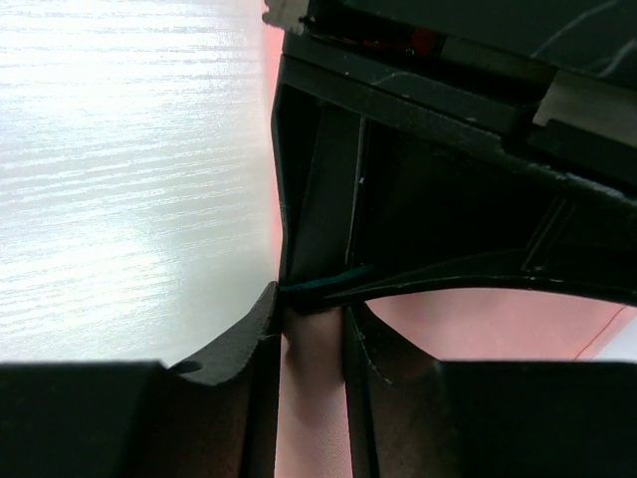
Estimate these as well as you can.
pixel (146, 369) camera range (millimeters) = 34
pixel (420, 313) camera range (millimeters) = 160
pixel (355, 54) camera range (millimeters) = 71
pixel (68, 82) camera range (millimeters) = 126
